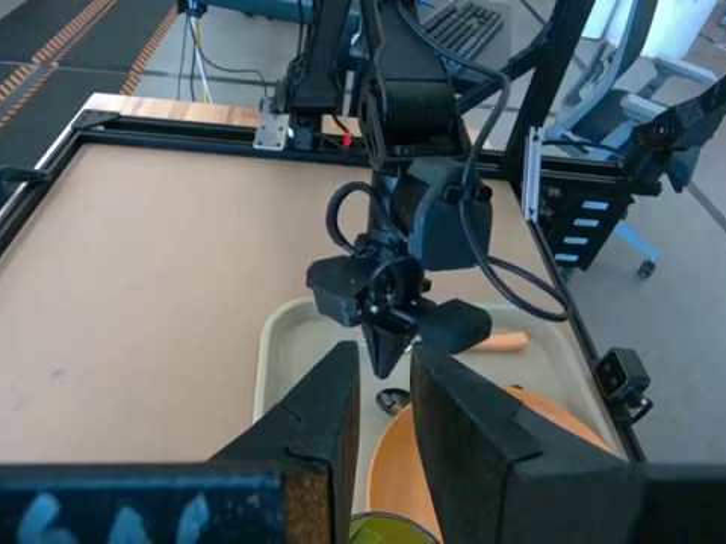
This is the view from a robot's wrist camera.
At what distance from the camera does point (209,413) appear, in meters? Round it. 0.49 m
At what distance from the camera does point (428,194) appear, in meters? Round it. 0.35 m
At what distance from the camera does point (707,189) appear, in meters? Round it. 2.83 m
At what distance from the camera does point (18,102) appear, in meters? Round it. 2.37 m
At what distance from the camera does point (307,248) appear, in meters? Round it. 0.69 m
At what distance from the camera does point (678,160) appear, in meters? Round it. 0.94 m
